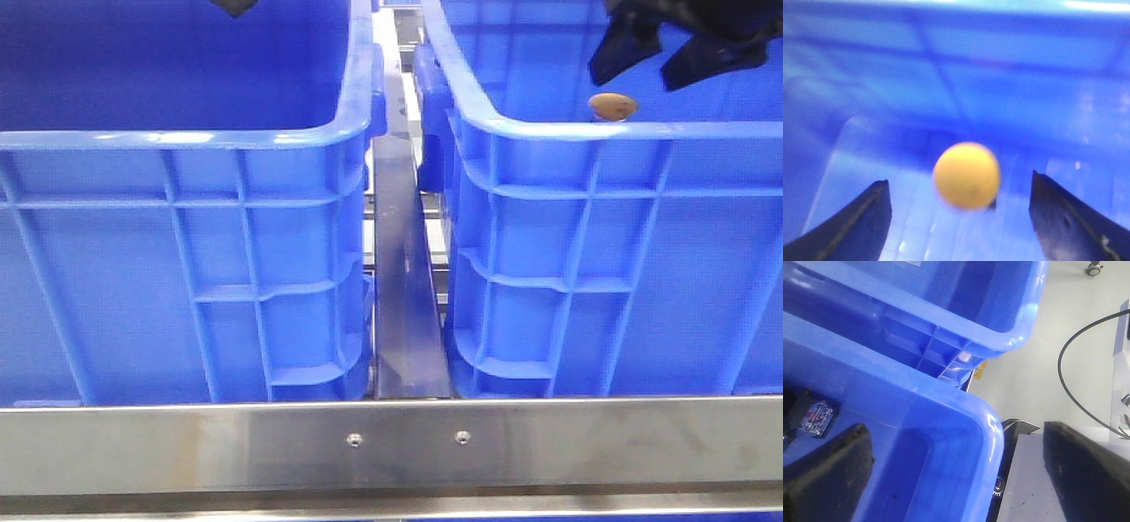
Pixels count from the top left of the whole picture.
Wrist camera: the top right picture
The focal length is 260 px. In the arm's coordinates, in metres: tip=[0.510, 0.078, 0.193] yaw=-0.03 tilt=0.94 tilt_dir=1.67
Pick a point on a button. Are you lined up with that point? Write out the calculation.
Button: at (967, 175)
Going straight down, the gripper lands at: (967, 209)
Error right in the picture ≈ 0.003 m
Error up in the picture ≈ 0.015 m
Picture right, in the arm's axes = (cos(yaw), sin(yaw)) = (cos(-0.03), sin(-0.03)) = (1.000, -0.030)
Picture up, in the arm's axes = (-sin(yaw), cos(yaw)) = (0.030, 1.000)
Move = error right × picture right + error up × picture up = 0.003 × (1.000, -0.030) + 0.015 × (0.030, 1.000) = (0.003, 0.015) m
Goal = tip + move = (0.510, 0.078) + (0.003, 0.015) = (0.513, 0.093) m
Length of the move = √(0.003² + 0.015²) = 0.015 m
Lined up (within 0.02 m)? 0.015 < 0.02, so yes
